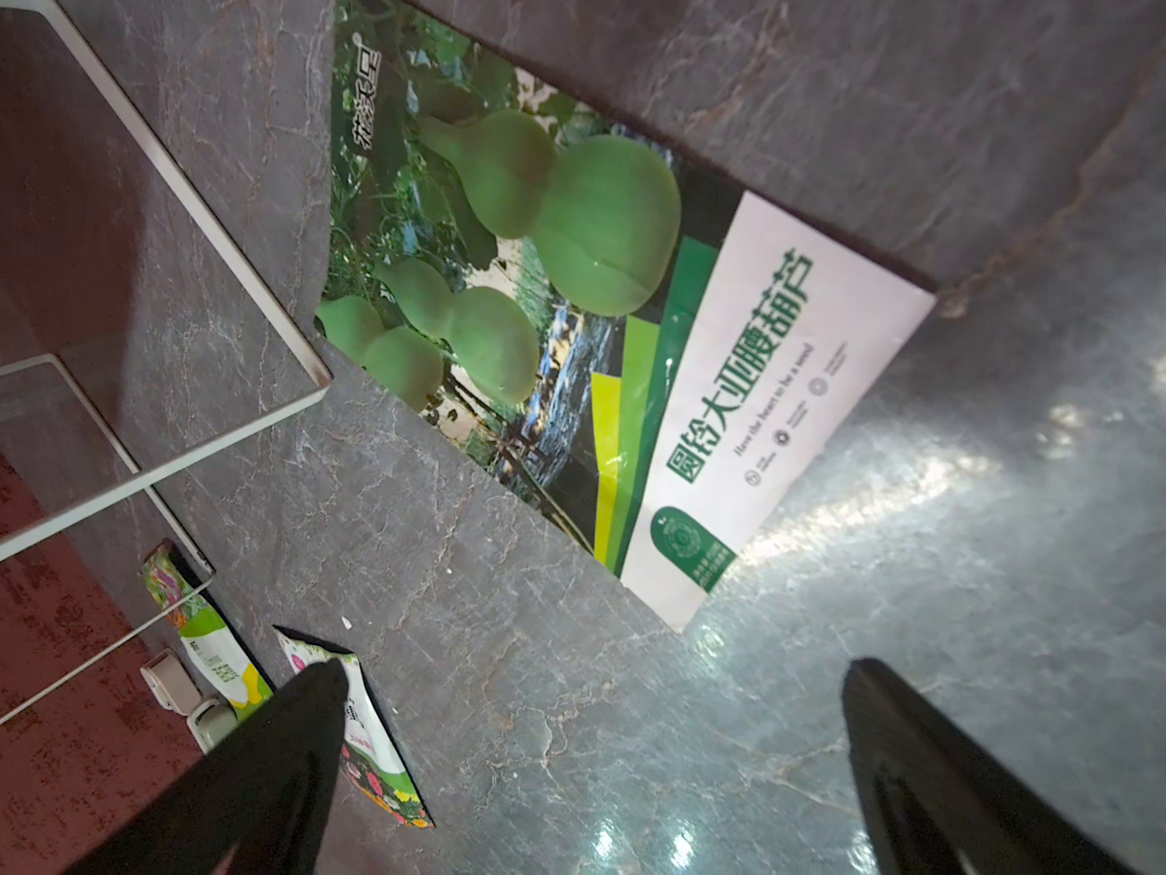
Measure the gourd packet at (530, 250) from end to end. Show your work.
Physical span: about 17.6 cm
Edges: (332, 96), (806, 465)
Span in the image = sqrt((806 - 332)^2 + (465 - 96)^2) = 601 px
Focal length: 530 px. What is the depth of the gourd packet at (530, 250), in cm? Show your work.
Depth = focal length * physical span / span in the image = 530 * 17.6 / 601 = 15.5 cm
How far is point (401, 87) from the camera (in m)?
0.15
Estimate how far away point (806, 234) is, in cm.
11.7
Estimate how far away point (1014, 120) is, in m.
0.10
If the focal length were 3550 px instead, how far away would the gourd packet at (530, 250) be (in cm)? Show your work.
Depth = focal length * physical span / span in the image = 3550 * 17.6 / 601 = 104.0 cm
